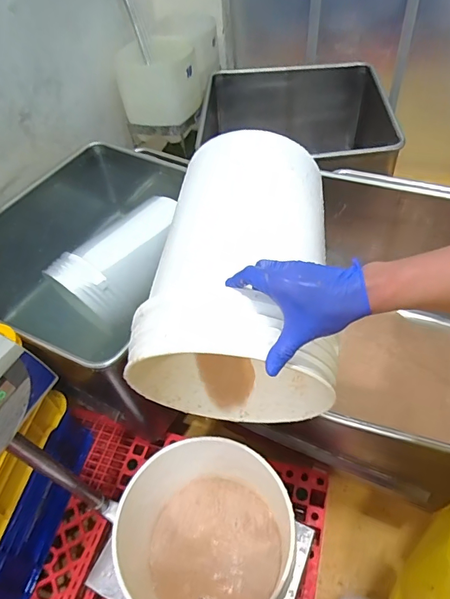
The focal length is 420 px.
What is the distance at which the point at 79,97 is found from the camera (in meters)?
1.433

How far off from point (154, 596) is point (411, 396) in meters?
0.882

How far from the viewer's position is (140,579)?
0.812m

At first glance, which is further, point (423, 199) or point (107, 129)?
point (107, 129)

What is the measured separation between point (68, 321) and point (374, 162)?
101.3 cm

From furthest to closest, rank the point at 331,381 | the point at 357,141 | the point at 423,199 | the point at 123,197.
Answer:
the point at 357,141, the point at 123,197, the point at 423,199, the point at 331,381

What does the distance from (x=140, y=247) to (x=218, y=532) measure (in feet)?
2.220

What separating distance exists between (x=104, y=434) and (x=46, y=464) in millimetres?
439

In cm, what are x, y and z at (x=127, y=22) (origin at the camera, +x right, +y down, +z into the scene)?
(-34.7, -98.3, 149.5)

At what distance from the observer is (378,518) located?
4.026 ft

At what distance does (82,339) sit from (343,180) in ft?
2.770

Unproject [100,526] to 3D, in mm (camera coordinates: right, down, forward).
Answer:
(-343, 626, 1165)

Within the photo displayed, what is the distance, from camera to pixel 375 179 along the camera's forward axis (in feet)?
3.806

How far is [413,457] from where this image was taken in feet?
2.565

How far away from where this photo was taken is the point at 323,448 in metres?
0.982

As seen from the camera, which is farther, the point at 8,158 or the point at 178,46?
the point at 178,46

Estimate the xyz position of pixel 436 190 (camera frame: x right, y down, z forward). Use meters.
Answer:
(0.562, -0.290, 1.119)

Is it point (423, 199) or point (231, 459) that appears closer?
point (231, 459)

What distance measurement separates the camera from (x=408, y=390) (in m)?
1.272

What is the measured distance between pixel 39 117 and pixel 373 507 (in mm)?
1583

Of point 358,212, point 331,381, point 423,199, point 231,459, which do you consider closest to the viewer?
point 331,381

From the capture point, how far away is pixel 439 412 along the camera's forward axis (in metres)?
1.239

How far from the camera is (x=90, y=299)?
3.348ft
